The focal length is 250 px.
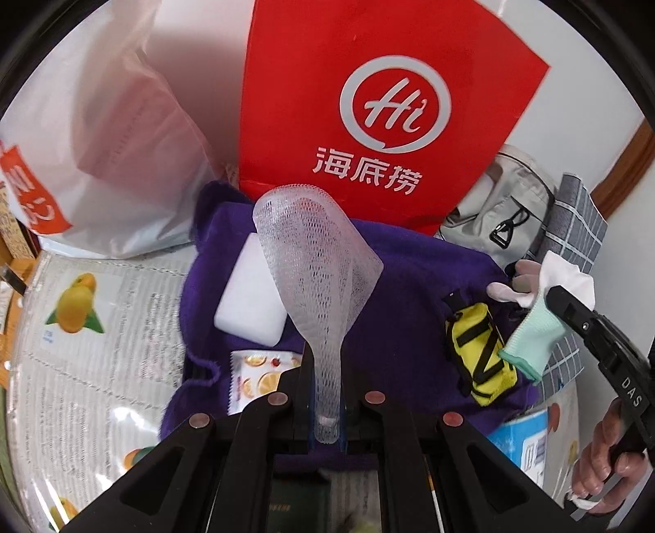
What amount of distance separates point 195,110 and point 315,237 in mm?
225

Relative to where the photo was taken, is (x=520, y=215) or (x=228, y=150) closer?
(x=228, y=150)

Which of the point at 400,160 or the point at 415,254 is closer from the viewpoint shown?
the point at 400,160

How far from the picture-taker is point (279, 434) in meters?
0.065

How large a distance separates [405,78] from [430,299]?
21.9 centimetres

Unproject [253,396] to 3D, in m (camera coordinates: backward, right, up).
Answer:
(-0.166, -0.051, -0.081)

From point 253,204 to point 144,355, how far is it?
0.541 feet

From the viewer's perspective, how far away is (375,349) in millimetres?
217

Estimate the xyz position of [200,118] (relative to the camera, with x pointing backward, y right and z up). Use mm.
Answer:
(-199, -129, 175)

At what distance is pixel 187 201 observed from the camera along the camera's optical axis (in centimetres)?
19.2

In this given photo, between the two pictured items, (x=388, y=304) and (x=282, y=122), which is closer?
(x=282, y=122)

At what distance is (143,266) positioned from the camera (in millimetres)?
196

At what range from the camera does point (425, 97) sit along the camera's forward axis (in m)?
0.134

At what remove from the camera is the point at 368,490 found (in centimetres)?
15.7

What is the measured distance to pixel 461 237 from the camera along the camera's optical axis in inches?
11.68

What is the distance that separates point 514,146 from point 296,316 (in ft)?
0.979

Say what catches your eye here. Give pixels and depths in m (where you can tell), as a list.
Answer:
- white foam net sleeve (315, 263)
- small citrus-print packet (258, 373): 0.176 m
- white plastic shopping bag (102, 144)
- purple towel (409, 287): 0.260 m
- white sponge block (254, 299): 0.177 m
- red paper bag (369, 103): 0.144 m

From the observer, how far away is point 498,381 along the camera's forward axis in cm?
19.8
